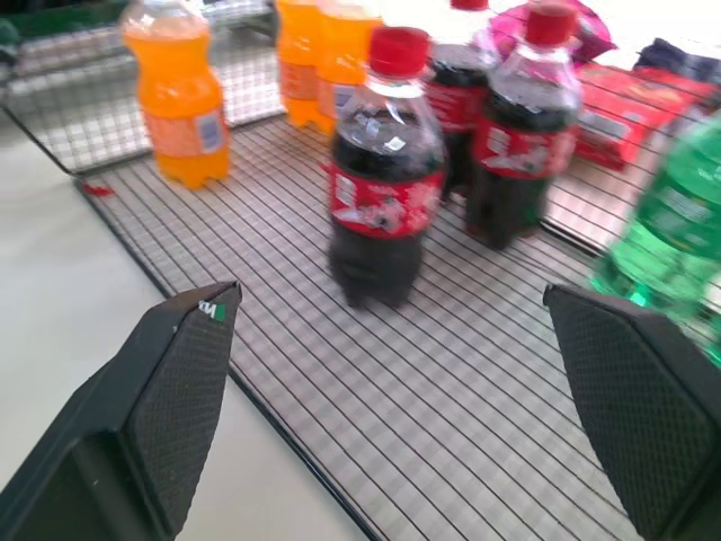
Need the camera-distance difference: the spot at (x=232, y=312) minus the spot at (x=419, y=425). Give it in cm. -13.5
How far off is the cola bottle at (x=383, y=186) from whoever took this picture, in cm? 22.2
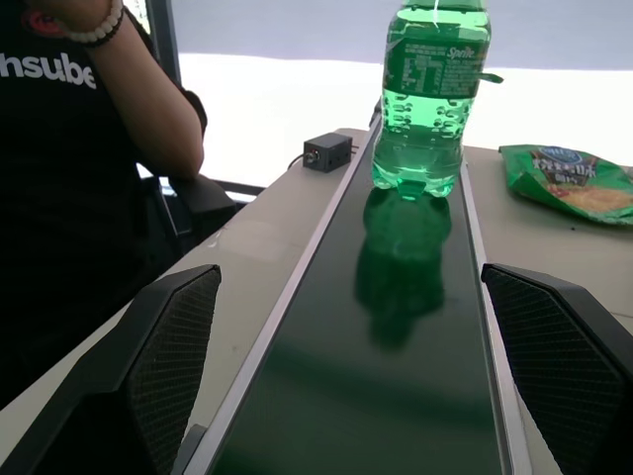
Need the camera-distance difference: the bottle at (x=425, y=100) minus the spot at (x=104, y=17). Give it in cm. -18.6
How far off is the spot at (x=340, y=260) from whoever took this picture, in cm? 20.9
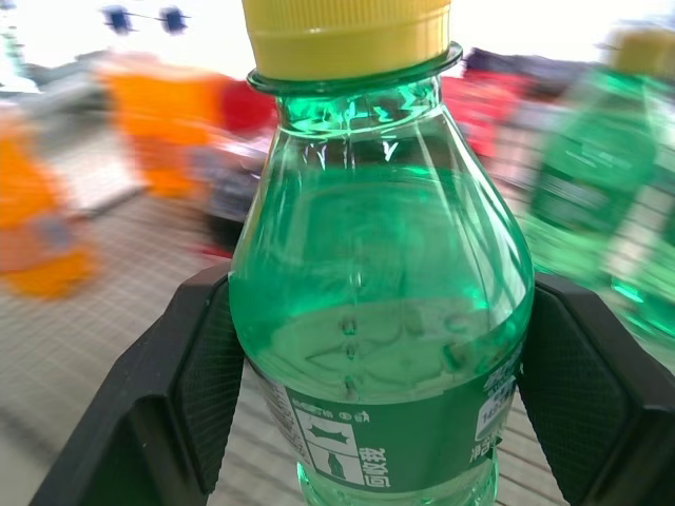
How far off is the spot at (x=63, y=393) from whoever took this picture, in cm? 23.8
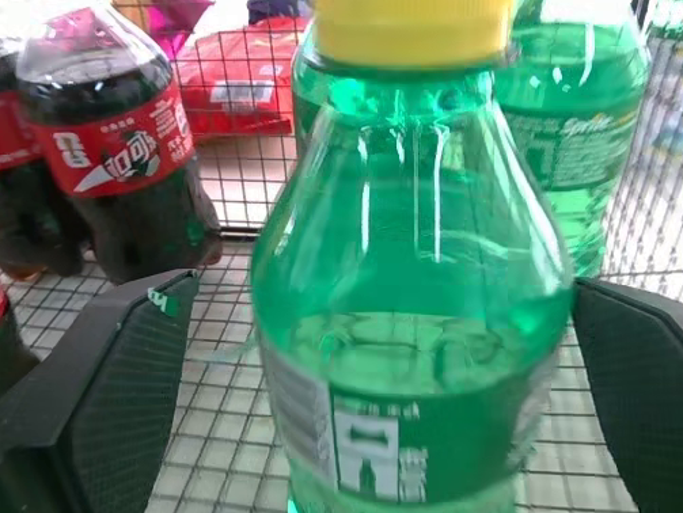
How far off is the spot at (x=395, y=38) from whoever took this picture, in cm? 6.9
